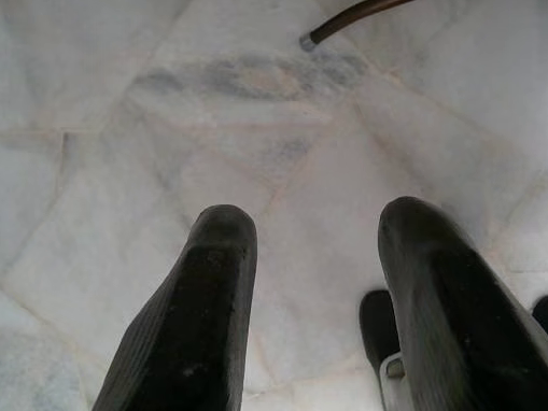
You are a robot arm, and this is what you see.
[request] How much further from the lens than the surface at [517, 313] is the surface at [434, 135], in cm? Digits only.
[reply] 60.3
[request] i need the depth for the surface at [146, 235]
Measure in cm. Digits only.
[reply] 72.7
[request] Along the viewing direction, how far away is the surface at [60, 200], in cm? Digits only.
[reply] 76.0
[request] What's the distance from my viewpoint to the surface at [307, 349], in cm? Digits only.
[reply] 66.2
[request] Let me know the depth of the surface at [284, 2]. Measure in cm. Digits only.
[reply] 73.3
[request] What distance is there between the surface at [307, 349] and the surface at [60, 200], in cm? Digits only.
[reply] 47.9
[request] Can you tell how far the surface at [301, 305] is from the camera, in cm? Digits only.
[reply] 67.0
